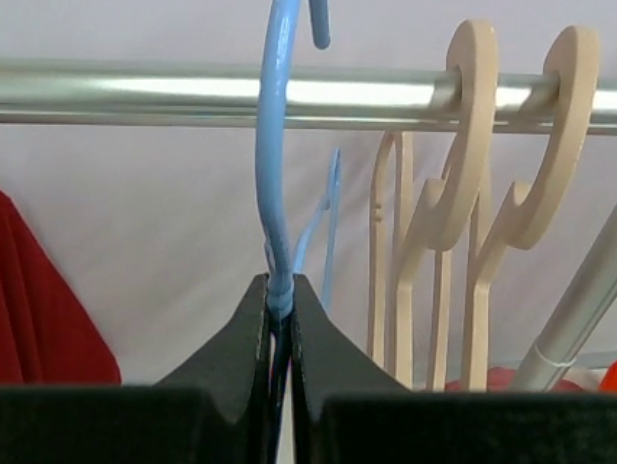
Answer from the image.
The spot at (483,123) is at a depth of 168 mm.
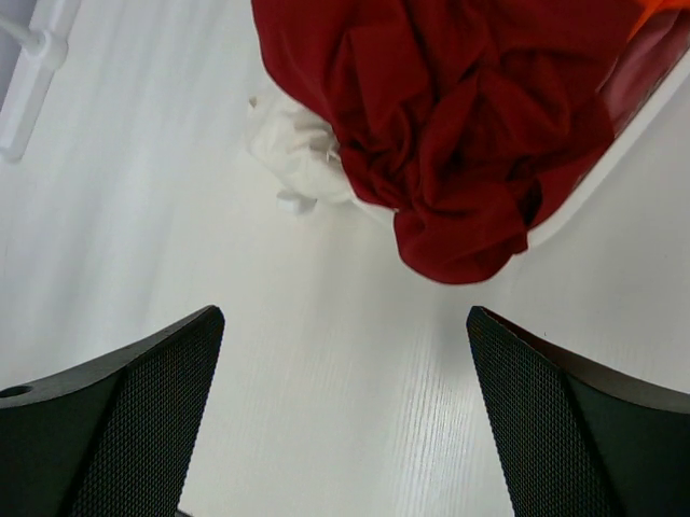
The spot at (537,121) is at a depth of 250 mm.
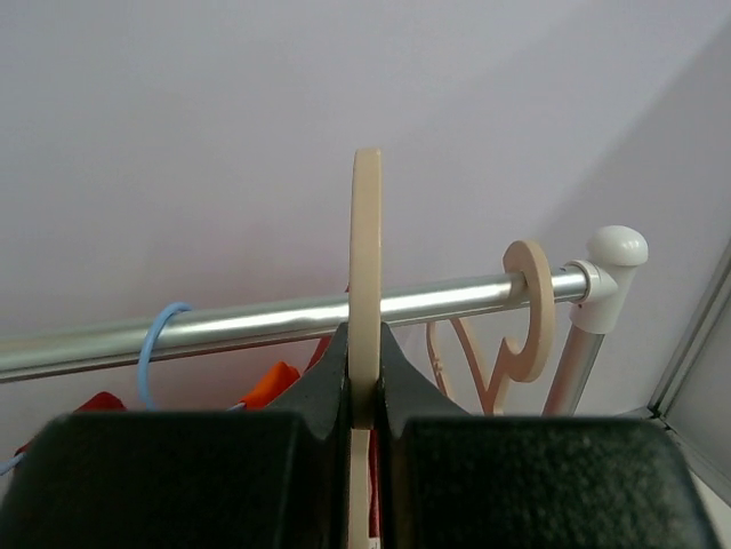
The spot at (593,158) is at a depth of 518 mm.
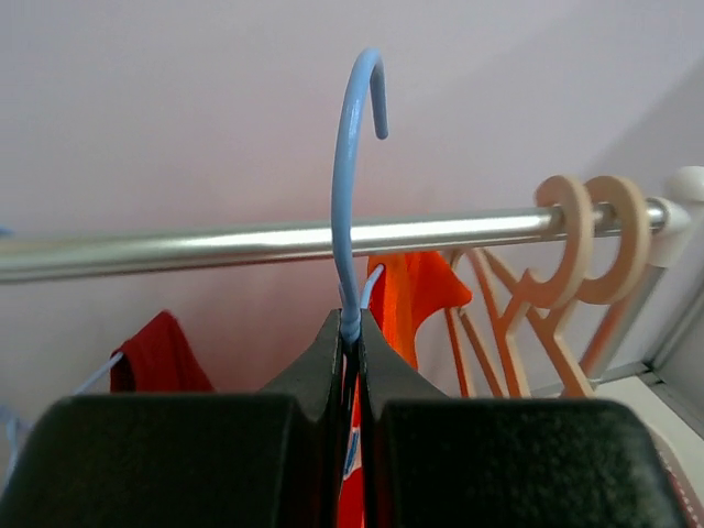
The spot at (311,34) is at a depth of 349 mm.
